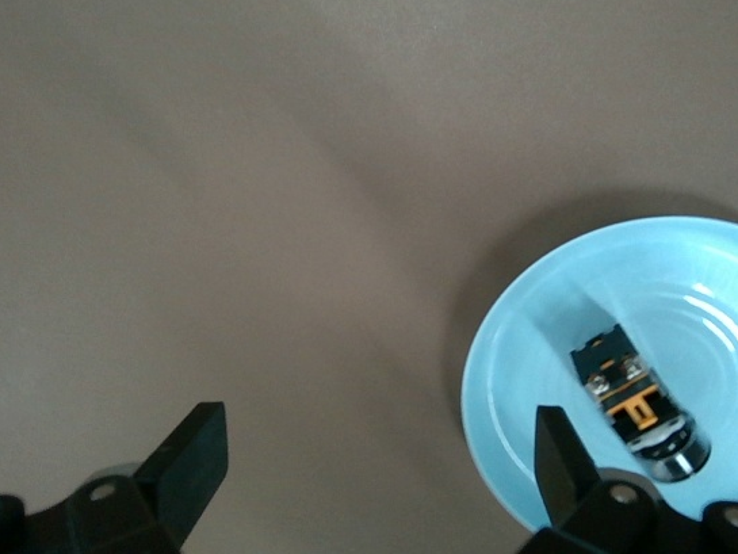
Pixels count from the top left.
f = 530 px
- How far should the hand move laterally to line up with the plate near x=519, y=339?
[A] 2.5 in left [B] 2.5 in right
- B
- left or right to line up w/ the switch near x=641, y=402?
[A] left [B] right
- B
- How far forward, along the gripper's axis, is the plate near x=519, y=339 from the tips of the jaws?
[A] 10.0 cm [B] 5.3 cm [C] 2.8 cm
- A
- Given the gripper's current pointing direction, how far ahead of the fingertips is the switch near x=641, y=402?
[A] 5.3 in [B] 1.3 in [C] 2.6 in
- C
